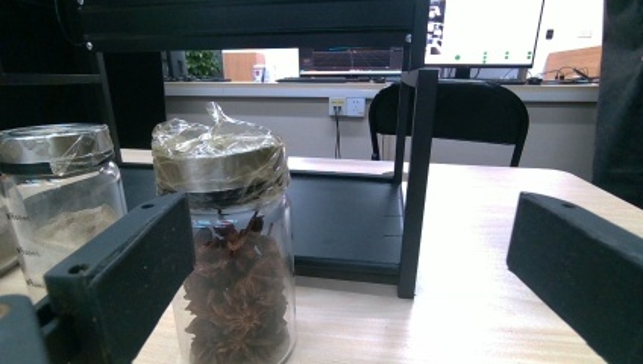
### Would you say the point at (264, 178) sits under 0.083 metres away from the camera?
no

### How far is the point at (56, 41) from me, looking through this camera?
1.628 metres

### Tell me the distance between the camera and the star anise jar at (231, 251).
0.152 metres

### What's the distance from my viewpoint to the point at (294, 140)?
1.825 metres

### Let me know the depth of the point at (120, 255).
0.060 metres

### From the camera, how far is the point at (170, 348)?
0.198 metres

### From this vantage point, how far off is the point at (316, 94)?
1.739 metres

